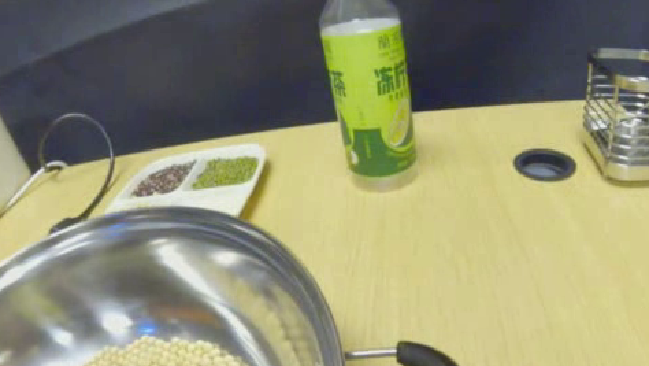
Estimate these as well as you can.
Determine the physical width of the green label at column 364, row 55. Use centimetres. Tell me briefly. Maybe 5.7 cm.
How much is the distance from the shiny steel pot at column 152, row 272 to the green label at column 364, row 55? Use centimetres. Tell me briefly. About 21.7 cm.
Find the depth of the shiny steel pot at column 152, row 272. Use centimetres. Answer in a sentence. I'd say 23.4 cm.
